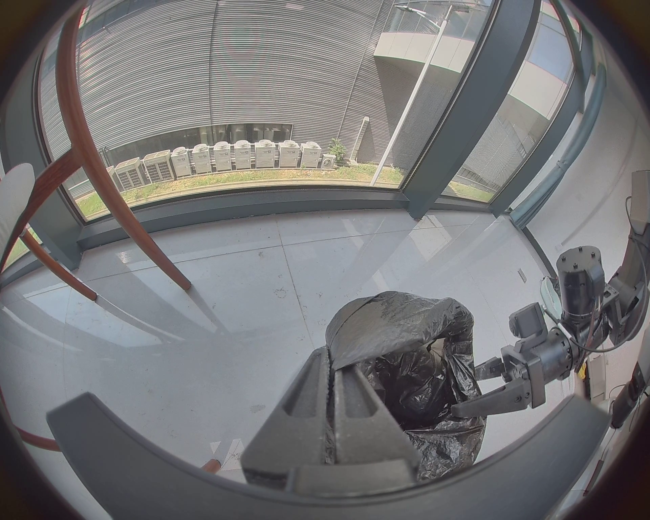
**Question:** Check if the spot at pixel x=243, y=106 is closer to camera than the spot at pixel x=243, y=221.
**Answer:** yes

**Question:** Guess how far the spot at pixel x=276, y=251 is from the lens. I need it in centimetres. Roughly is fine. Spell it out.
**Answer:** fifty-two centimetres

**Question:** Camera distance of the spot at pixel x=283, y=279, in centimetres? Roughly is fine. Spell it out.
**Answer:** forty-seven centimetres

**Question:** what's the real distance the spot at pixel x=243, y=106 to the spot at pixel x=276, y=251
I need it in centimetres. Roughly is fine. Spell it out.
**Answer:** forty-three centimetres

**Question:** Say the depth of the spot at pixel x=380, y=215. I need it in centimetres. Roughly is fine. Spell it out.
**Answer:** seventy-five centimetres

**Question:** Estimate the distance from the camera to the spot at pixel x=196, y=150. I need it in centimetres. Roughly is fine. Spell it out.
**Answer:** thirty-nine centimetres

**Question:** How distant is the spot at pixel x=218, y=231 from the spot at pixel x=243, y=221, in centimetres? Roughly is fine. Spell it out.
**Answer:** nine centimetres

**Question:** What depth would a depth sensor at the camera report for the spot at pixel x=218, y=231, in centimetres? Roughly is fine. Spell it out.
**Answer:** fifty centimetres

